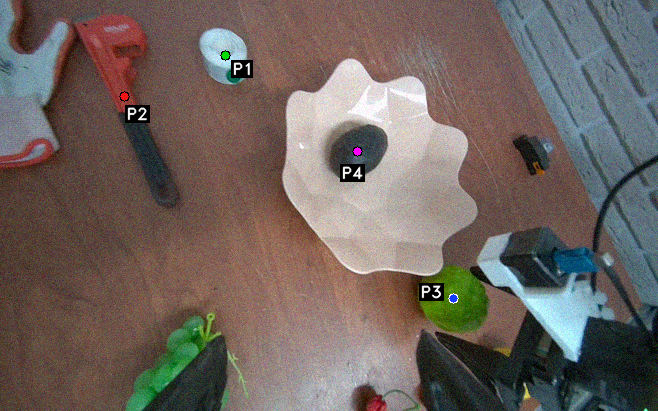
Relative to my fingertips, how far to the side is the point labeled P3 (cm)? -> right 15.0
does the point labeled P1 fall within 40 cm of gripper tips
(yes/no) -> Yes.
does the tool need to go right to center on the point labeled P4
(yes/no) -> Yes.
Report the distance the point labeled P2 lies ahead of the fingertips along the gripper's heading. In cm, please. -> 22.6
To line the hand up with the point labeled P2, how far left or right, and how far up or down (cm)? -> left 22.0, up 8.0
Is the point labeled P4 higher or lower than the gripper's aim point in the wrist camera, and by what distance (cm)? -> up 2.3
